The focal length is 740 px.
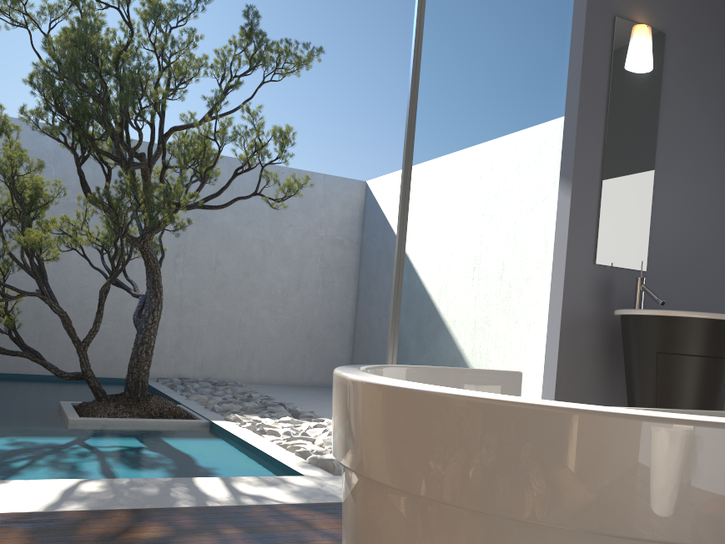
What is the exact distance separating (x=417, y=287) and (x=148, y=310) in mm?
2996

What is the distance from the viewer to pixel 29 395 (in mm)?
6609

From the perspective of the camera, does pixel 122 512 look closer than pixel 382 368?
No

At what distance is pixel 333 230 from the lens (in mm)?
9689

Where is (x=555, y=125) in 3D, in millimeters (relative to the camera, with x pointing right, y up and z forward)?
(987, 747, 3845)

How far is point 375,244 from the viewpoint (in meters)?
9.48

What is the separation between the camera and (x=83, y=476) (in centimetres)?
356

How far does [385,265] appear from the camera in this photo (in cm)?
917

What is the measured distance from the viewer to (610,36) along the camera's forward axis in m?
3.87

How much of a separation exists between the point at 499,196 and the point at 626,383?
110cm

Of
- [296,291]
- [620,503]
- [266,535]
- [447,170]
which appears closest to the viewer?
[620,503]

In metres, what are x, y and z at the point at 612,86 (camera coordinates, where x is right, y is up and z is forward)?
(1.28, 0.95, 3.85)

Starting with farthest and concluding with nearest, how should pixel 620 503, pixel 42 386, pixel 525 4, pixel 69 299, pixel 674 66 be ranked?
1. pixel 69 299
2. pixel 42 386
3. pixel 674 66
4. pixel 525 4
5. pixel 620 503

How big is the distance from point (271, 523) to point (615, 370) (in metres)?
2.02

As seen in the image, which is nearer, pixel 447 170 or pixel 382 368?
pixel 382 368

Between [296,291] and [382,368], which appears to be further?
[296,291]

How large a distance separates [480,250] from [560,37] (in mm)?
1204

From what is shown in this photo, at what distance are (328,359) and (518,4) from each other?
6.44 m

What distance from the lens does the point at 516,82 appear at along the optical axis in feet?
12.3

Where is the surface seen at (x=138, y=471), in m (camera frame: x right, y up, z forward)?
(-1.17, -1.04, 3.77)

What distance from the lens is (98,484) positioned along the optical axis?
127 inches

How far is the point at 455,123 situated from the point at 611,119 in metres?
0.88

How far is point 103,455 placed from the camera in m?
4.11
